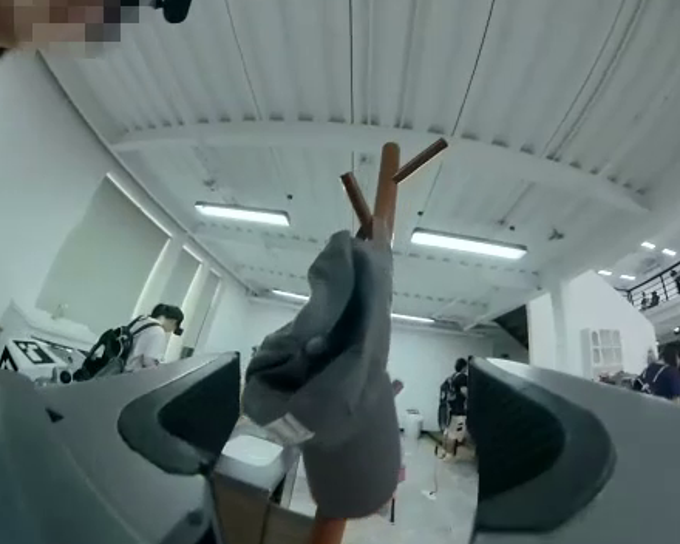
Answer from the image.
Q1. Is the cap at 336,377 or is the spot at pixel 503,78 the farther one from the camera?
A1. The spot at pixel 503,78 lies farther out.

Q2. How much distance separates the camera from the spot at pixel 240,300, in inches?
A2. Its depth is about 203.1 in.

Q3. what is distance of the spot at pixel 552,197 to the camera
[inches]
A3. 62.7 in.

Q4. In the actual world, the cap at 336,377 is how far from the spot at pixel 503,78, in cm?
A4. About 169.3 cm, straight-line.

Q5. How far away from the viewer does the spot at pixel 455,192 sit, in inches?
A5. About 73.9 in from the camera.

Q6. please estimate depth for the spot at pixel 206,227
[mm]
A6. About 3498 mm from the camera.

